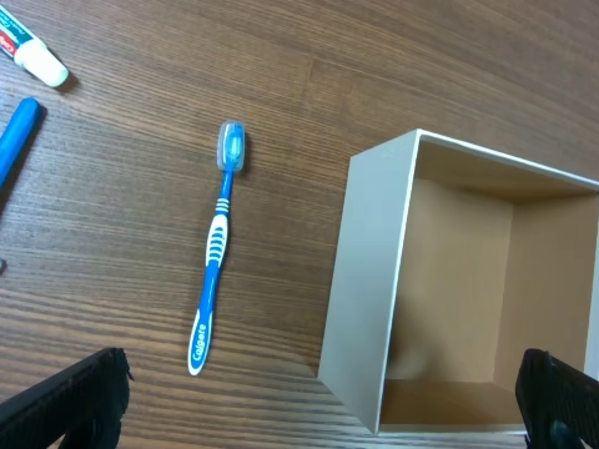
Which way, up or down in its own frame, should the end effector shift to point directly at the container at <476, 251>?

For pointing at the container at <476, 251>, the required vertical shift in the gripper frame is down.

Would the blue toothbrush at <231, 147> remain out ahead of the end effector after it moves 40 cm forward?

no

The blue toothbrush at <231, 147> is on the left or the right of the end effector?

Left, I think.

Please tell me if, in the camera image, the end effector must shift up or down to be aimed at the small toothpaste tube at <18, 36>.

Move up in the image.

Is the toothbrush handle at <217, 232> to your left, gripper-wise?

yes

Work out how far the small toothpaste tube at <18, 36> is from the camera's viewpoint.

Around 24.5 cm.

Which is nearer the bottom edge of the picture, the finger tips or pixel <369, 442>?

Pixel <369, 442> is closer to the bottom edge than the finger tips.

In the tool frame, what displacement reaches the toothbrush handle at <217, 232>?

Move the gripper 7.6 cm to the left, 6.0 cm down and 18.8 cm forward.

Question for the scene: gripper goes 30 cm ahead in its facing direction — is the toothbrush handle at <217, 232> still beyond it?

no

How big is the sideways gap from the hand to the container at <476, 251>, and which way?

14.4 cm to the right, approximately.

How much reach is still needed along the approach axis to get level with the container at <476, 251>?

It's 26.4 cm.

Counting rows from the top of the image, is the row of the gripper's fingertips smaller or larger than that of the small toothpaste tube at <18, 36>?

The row number is larger for the gripper's fingertips.

